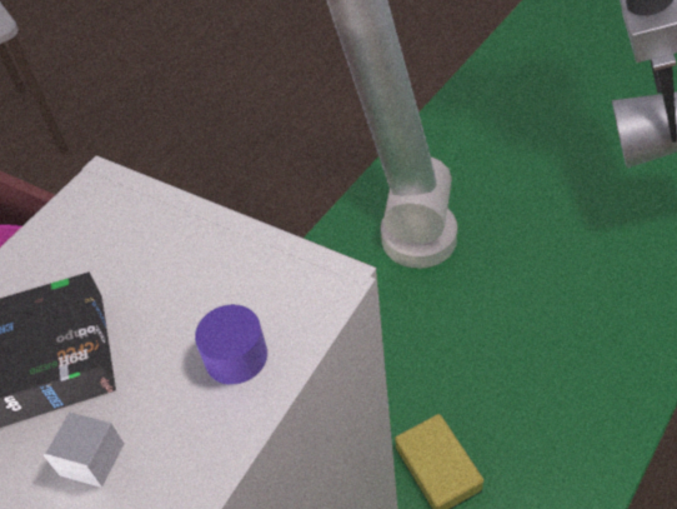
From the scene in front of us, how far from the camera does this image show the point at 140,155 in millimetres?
2497

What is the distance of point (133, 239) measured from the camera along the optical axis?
0.521 meters

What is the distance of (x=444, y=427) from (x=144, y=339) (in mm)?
603

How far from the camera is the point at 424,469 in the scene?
3.180 feet

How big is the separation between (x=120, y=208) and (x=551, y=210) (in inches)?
33.44

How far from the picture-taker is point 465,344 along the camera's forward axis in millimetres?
1109

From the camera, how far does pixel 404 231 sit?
1150 millimetres

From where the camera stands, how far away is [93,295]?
46.4cm

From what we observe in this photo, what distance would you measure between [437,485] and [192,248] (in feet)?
1.836

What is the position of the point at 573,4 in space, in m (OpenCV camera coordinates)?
(0.467, -0.496, 1.574)

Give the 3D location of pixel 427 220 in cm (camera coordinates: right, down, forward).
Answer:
(12.4, -4.7, 112.2)

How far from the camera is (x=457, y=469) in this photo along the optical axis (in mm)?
965

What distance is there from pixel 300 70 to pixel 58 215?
2.232m

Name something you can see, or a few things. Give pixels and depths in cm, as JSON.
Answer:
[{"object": "block", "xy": [85, 449], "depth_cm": 40.5}, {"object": "cup", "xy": [653, 128], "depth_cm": 93.9}, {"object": "sponge", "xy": [439, 465], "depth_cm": 97.0}, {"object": "cylinder", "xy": [231, 344], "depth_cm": 43.4}]

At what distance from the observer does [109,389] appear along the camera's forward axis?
0.449 metres
